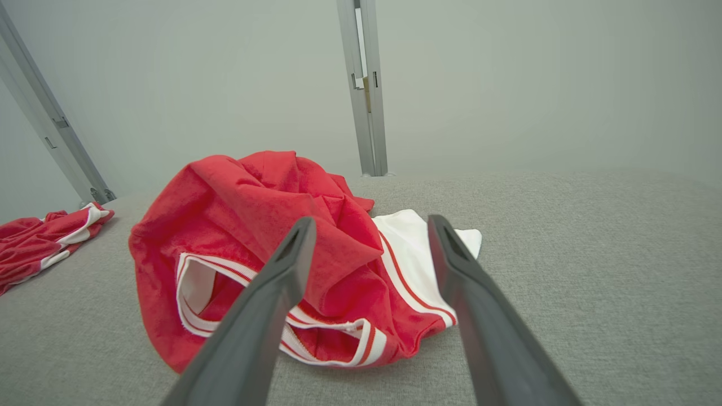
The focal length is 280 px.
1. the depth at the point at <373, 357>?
6.5 inches
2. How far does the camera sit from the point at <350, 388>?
7.2 inches
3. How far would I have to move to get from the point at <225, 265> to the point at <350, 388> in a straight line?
4.8 inches
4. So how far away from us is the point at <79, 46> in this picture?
29.1 inches
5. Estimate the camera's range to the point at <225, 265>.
7.9 inches
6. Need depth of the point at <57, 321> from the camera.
10.4 inches
